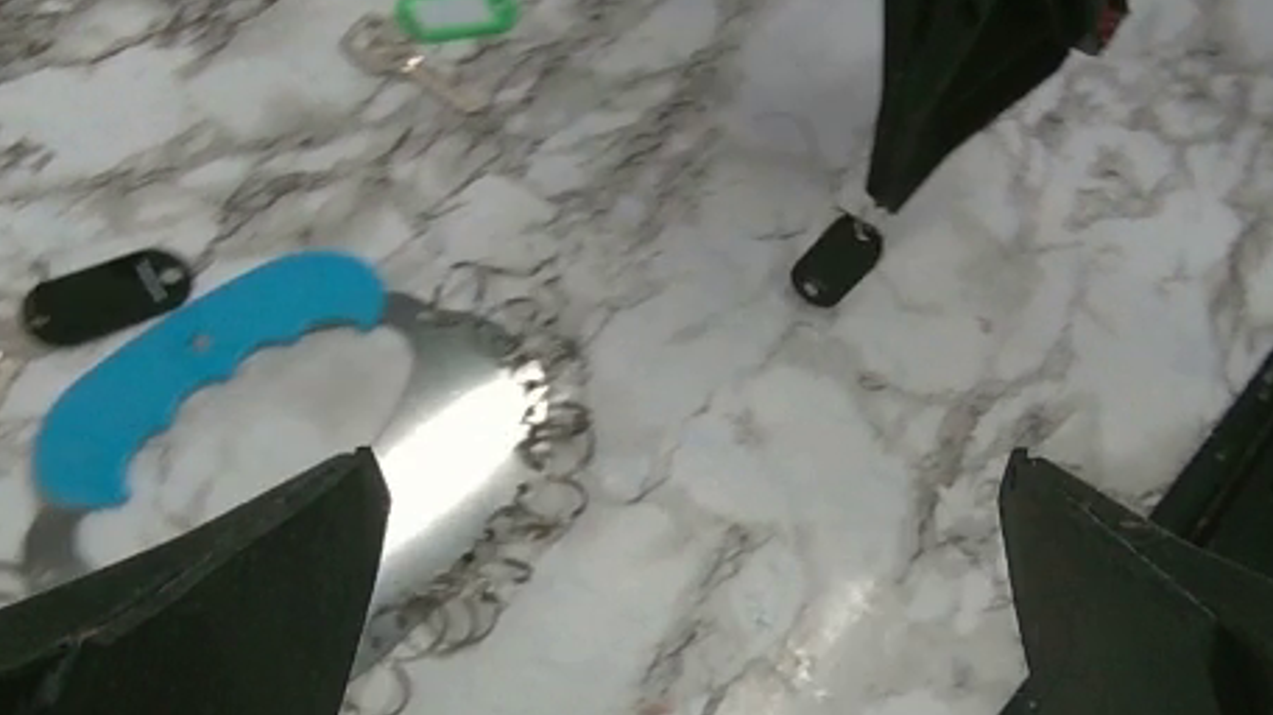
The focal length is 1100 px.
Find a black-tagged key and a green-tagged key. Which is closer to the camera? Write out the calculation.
Black-tagged key: at (129, 291), depth ≈ 33.5 cm
Green-tagged key: at (478, 6), depth ≈ 42.8 cm
Depths: 33.5 < 42.8
Closer to the camera: black-tagged key
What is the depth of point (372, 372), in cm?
35.9
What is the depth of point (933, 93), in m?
0.336
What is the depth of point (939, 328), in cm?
46.3
